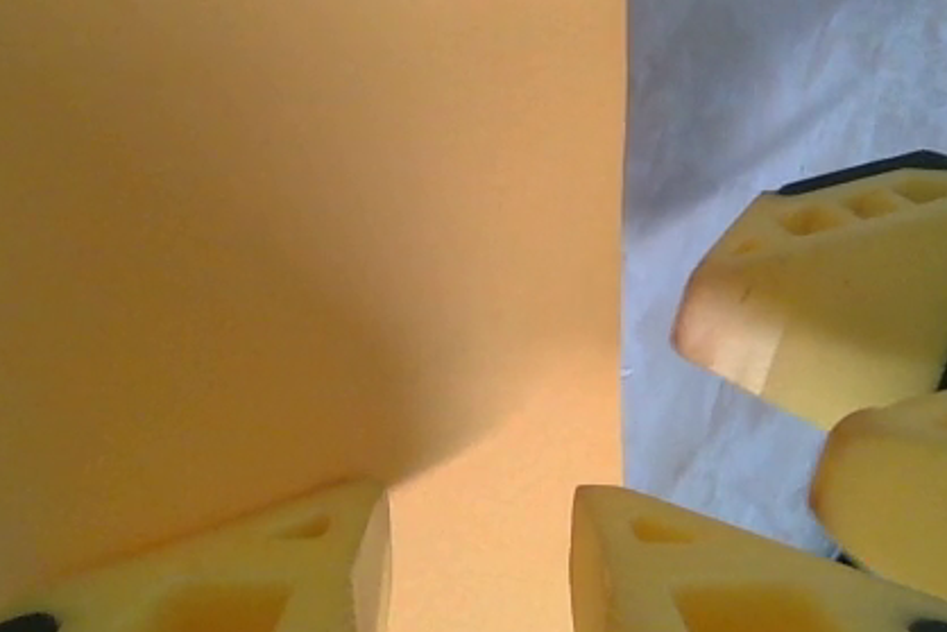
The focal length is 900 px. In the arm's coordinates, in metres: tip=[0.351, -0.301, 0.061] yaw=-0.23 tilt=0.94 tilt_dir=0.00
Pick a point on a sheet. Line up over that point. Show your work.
Sheet: at (218, 105)
Where the gripper would land: (389, 484)
Offset right in the picture ≈ -0.016 m
Offset up in the picture ≈ 0.046 m
Picture right, in the arm's axes = (cos(yaw), sin(yaw)) = (cos(-0.23), sin(-0.23)) = (0.974, -0.228)
Picture up, in the arm's axes = (-sin(yaw), cos(yaw)) = (0.228, 0.974)
Move = offset right * picture right + offset up * picture up = -0.016 * (0.974, -0.228) + 0.046 * (0.228, 0.974) = (-0.005, 0.048) m
Goal = tip + move = (0.351, -0.301) + (-0.005, 0.048) = (0.346, -0.253) m
Length of the move = sqrt((-0.005)^2 + 0.048^2) = 0.048 m
Lined up before the move (within 0.02 m)? 0.048 >= 0.02, so no
